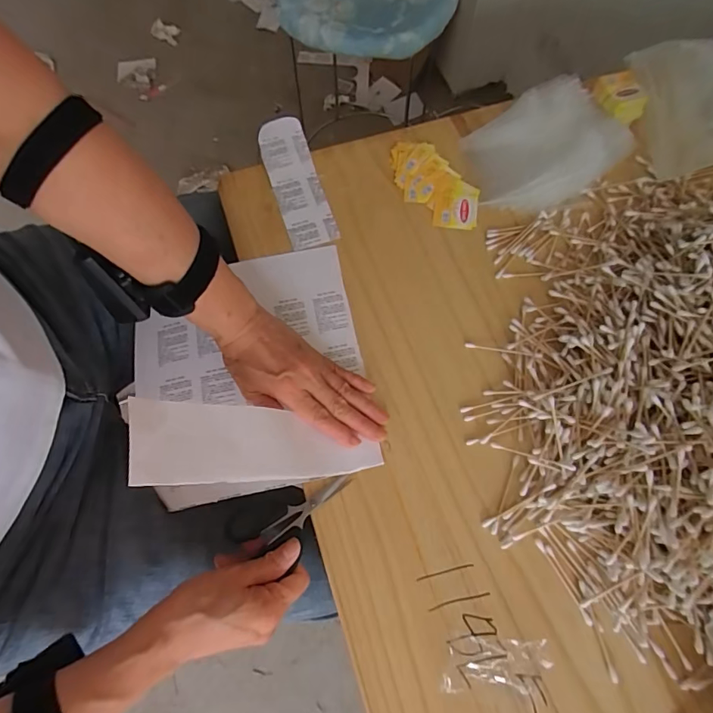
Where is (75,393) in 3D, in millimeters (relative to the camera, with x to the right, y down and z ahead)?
(-236, 31, 376)

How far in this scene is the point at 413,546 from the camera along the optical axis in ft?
1.25

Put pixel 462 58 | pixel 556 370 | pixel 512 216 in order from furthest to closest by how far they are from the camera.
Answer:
pixel 462 58, pixel 512 216, pixel 556 370

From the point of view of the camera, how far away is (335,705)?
0.75 m

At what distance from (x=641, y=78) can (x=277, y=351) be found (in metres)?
0.49

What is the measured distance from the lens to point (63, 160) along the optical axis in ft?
0.83

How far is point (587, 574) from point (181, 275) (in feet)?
1.32

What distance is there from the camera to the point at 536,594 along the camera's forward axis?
0.37m

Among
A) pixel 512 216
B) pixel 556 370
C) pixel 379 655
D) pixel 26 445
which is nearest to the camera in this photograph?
pixel 26 445

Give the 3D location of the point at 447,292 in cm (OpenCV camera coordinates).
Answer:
(9.4, -6.6, 46.3)

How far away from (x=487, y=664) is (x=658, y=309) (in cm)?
33.4

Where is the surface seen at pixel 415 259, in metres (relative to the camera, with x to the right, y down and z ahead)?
(0.063, -0.103, 0.476)

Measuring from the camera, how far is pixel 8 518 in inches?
12.57

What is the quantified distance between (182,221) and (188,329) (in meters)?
0.15

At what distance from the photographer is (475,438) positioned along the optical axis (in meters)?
0.41

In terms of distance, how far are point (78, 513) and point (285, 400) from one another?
19.5 cm

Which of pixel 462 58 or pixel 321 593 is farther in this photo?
pixel 462 58

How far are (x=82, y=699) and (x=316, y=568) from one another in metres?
0.21

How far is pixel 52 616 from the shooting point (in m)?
0.35

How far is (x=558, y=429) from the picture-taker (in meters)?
0.39

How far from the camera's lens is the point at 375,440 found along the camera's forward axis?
405 millimetres

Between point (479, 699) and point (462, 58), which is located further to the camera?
point (462, 58)

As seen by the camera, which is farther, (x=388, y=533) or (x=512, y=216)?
(x=512, y=216)
